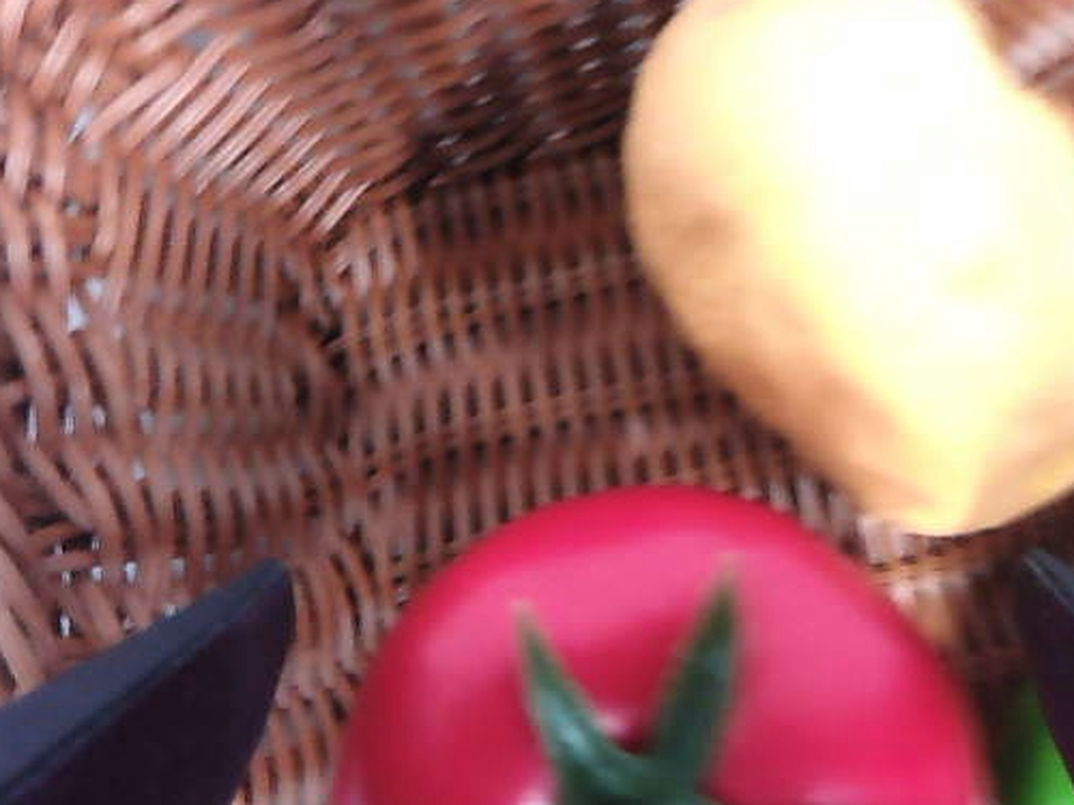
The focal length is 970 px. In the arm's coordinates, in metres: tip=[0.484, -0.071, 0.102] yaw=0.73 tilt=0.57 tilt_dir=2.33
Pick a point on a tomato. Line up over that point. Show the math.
Tomato: at (656, 692)
Spot straight below the gripper: (666, 583)
Error right in the picture ≈ -0.001 m
Error up in the picture ≈ -0.012 m
Picture right, in the arm's axes = (cos(yaw), sin(yaw)) = (cos(0.73), sin(0.73)) = (0.745, 0.667)
Picture up, in the arm's axes = (-sin(yaw), cos(yaw)) = (-0.667, 0.745)
Move = error right * picture right + error up * picture up = -0.001 * (0.745, 0.667) + (-0.012) * (-0.667, 0.745) = (0.007, -0.010) m
New position = tip + move = (0.484, -0.071) + (0.007, -0.010) = (0.491, -0.081) m
Distance to move = sqrt(0.007^2 + (-0.010)^2) = 0.012 m
Lined up before the move (within 0.02 m)? 0.012 < 0.02, so yes
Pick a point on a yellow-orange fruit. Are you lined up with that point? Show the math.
Yellow-orange fruit: at (881, 220)
Spot straight below the gripper: (666, 583)
Error right in the picture ≈ 0.030 m
Error up in the picture ≈ 0.048 m
Picture right, in the arm's axes = (cos(yaw), sin(yaw)) = (cos(0.73), sin(0.73)) = (0.745, 0.667)
Picture up, in the arm's axes = (-sin(yaw), cos(yaw)) = (-0.667, 0.745)
Move = error right * picture right + error up * picture up = 0.030 * (0.745, 0.667) + 0.048 * (-0.667, 0.745) = (-0.010, 0.056) m
New position = tip + move = (0.484, -0.071) + (-0.010, 0.056) = (0.474, -0.015) m
Distance to move = sqrt((-0.010)^2 + 0.056^2) = 0.057 m
Lined up (within 0.02 m)? 0.057 >= 0.02, so no
